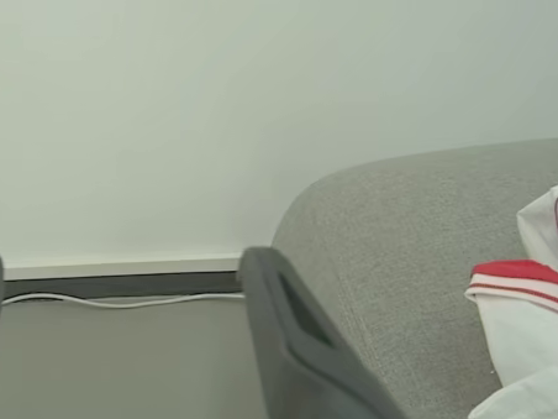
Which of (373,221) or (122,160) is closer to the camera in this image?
(373,221)

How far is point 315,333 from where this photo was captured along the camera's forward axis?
0.312 feet

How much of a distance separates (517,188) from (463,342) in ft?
0.54

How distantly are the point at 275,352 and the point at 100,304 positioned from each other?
85.0cm

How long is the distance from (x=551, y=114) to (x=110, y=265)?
1.935ft

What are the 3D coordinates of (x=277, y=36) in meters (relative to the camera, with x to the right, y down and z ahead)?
(-0.003, -0.203, 0.746)

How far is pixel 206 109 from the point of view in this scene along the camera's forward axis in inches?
30.72

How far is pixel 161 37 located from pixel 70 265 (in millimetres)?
368

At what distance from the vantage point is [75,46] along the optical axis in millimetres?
717

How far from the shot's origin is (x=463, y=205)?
46.9cm

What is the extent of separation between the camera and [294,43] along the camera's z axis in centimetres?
75.4

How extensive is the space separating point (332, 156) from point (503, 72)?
8.20 inches

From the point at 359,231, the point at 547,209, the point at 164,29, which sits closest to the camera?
the point at 547,209

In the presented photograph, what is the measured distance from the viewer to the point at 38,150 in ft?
2.56

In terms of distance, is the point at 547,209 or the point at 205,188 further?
the point at 205,188

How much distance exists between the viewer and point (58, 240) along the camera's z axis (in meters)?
0.85

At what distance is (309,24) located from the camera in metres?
0.74

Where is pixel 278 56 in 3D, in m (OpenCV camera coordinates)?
(-0.002, -0.183, 0.759)

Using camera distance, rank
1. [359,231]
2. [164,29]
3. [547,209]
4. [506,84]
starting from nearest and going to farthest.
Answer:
[547,209]
[359,231]
[164,29]
[506,84]

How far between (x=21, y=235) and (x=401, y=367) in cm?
65.4

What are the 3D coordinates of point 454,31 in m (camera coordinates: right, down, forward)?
(0.191, -0.201, 0.771)

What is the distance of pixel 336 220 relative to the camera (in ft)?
1.63
